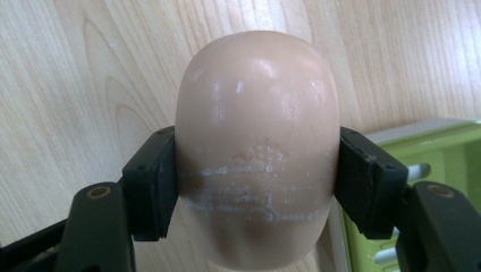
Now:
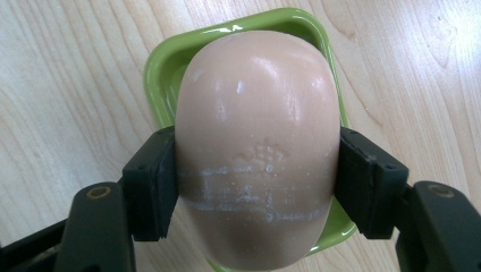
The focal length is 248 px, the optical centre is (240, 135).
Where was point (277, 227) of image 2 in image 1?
moved
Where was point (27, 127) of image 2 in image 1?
hidden
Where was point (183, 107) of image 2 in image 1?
moved
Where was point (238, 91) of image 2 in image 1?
moved
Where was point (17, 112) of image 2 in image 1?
hidden
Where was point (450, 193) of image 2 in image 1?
on the gripper
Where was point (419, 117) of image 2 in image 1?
out of view
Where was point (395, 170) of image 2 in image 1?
on the gripper
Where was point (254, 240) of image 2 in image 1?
moved
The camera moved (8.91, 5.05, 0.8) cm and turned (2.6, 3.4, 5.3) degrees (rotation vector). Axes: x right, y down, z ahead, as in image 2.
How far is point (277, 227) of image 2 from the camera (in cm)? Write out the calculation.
Same point in image 1: it moved, so can't triangulate
Estimated depth ~ 7.9 cm
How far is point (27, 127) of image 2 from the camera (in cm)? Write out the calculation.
Same point in image 1: hidden, so can't triangulate
Estimated depth ~ 13.5 cm
